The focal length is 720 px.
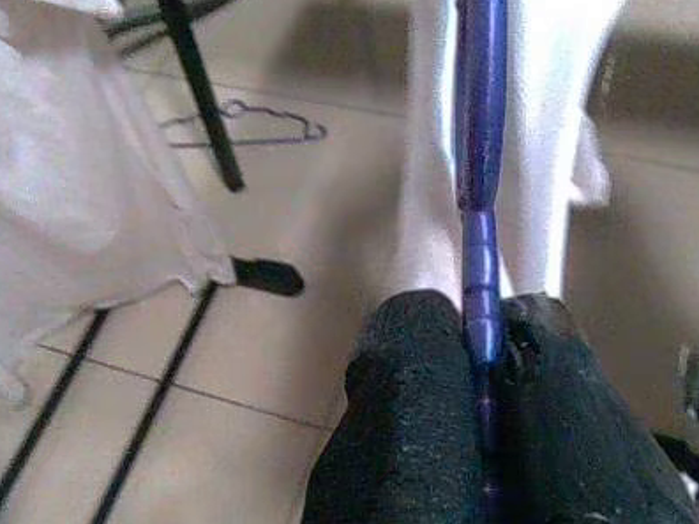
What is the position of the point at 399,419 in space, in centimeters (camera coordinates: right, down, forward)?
(0.5, 1.4, 6.5)

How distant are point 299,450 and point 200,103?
491 mm

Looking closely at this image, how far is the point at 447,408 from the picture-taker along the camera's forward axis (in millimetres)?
67

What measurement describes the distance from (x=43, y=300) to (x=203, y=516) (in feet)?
1.17

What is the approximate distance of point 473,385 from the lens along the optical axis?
3.05 inches

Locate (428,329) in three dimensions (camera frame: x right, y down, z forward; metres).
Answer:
(0.009, 0.008, 0.080)

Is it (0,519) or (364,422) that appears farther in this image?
(0,519)

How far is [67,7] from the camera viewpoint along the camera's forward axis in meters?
0.62

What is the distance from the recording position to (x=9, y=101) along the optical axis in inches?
27.86

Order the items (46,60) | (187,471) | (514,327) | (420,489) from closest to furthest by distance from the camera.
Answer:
(420,489), (514,327), (46,60), (187,471)

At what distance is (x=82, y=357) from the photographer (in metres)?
1.07

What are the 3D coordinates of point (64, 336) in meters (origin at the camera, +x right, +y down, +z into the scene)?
(-0.422, 0.112, 1.095)

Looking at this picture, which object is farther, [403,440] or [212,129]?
[212,129]

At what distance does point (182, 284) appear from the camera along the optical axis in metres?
1.10

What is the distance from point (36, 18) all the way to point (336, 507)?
68.0 cm

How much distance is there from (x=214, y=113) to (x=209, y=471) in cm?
49.1

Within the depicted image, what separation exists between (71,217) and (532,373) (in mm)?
856

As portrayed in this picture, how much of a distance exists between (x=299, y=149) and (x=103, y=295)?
0.40 m

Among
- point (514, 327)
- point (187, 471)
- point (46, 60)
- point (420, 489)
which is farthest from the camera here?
point (187, 471)

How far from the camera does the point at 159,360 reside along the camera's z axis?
1032mm

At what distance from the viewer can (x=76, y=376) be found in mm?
1053

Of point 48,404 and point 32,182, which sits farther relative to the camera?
point 48,404

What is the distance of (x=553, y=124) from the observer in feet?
0.40
